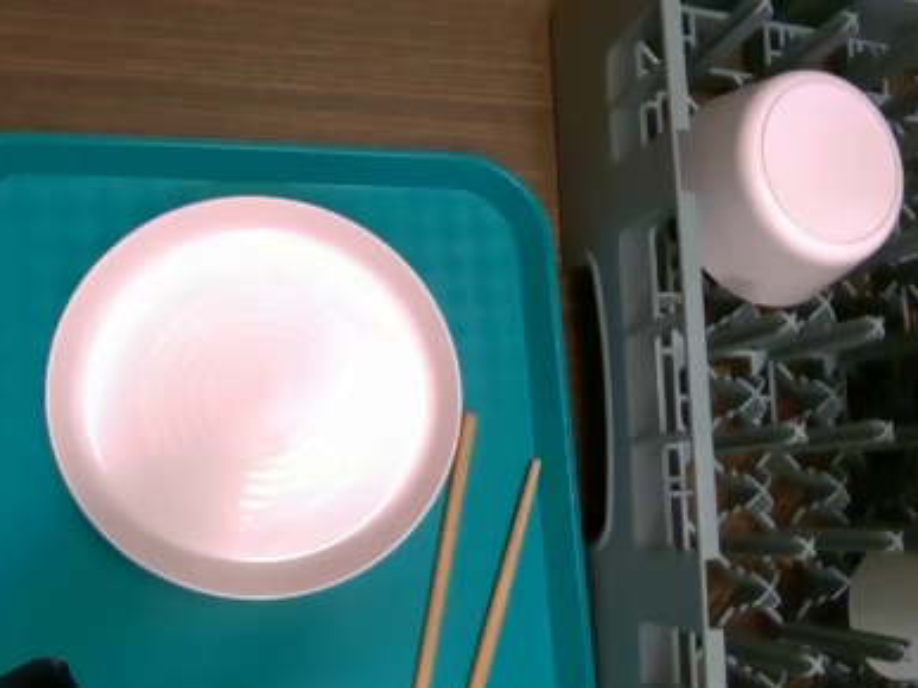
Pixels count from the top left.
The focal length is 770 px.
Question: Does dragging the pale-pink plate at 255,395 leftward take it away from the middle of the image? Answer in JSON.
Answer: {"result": "yes"}

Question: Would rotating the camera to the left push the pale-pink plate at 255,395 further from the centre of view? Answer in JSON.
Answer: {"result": "no"}

